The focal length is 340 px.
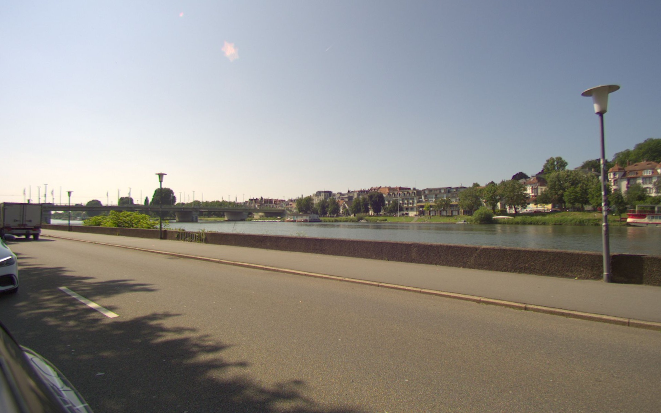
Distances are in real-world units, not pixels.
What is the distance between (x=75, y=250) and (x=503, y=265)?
17.8 m

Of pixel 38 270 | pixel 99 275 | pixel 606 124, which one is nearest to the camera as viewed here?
pixel 606 124

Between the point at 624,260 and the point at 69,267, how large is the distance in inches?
558

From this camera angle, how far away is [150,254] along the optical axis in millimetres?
14813

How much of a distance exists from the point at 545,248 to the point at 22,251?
2026 cm

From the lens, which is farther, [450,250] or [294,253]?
[294,253]

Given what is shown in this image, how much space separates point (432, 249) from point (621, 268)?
4.00m

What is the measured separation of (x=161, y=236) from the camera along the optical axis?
20.8 meters

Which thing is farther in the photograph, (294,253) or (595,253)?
(294,253)

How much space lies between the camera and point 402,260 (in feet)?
33.5

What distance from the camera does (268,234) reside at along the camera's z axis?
16.0 meters

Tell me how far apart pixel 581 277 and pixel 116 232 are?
92.1 feet

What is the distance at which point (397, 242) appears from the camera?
1071 centimetres

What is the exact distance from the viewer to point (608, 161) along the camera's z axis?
23.3 ft

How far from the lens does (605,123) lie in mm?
7113

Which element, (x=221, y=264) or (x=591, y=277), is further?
(x=221, y=264)

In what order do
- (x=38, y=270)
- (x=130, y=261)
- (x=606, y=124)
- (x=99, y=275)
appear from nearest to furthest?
1. (x=606, y=124)
2. (x=99, y=275)
3. (x=38, y=270)
4. (x=130, y=261)

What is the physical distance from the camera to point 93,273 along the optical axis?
9186mm

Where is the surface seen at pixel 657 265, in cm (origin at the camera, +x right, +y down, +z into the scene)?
(639, 114, 662)

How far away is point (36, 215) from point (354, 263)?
22.4 meters

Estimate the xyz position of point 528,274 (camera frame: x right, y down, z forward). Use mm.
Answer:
(4760, 1582, 8031)

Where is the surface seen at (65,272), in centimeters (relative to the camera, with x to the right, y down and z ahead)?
(-703, 177, 931)

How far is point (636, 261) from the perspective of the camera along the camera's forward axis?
6.84 m
